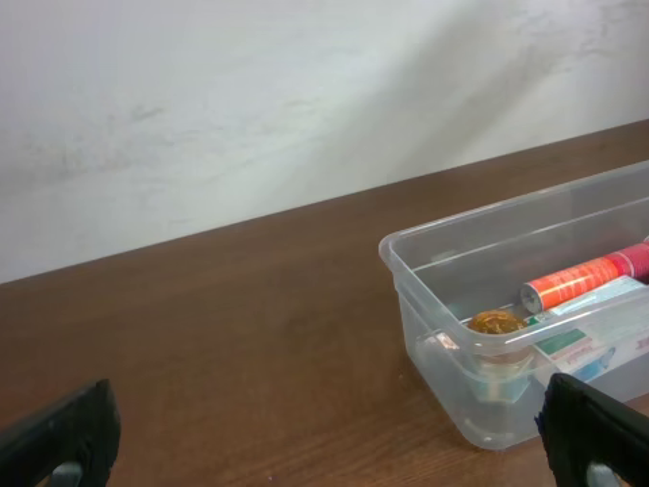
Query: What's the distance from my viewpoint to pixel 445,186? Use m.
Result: Around 0.630 meters.
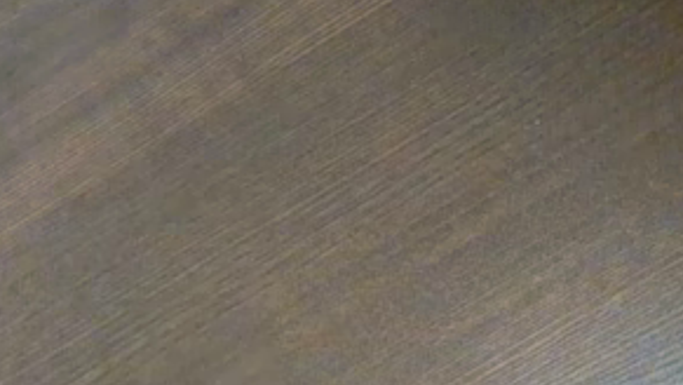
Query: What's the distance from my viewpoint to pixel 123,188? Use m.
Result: Around 0.453 meters.
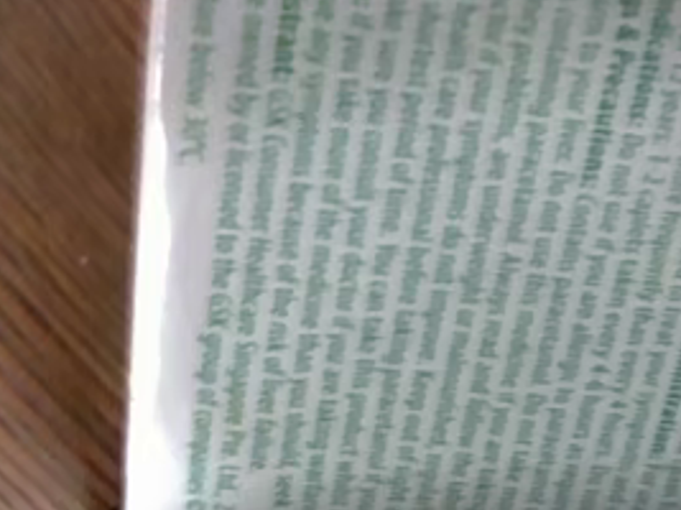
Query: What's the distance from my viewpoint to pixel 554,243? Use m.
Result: Around 0.063 meters.
